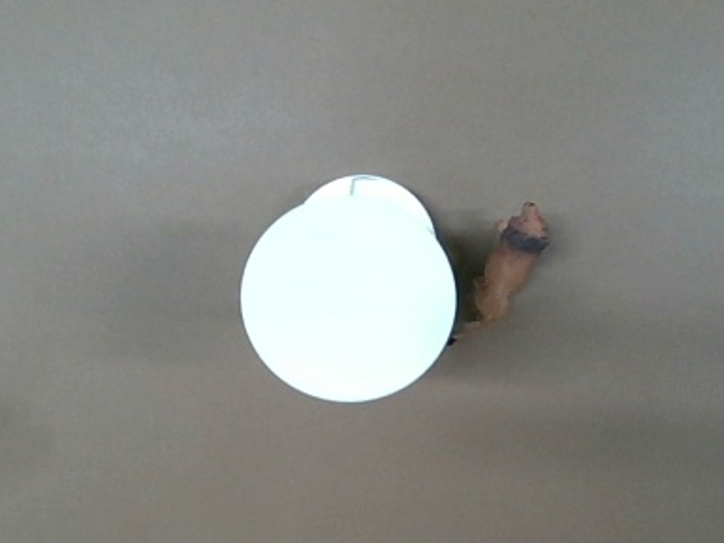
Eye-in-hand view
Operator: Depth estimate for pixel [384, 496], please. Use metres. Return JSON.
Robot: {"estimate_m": 0.630}
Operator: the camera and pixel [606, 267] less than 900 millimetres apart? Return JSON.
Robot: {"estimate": true}
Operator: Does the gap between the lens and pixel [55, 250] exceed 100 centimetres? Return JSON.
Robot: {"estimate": false}
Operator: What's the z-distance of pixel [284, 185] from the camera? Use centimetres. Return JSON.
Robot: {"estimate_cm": 60.8}
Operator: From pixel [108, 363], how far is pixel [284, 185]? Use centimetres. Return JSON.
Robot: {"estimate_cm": 22.1}
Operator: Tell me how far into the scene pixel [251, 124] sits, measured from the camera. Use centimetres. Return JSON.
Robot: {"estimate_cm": 60.5}
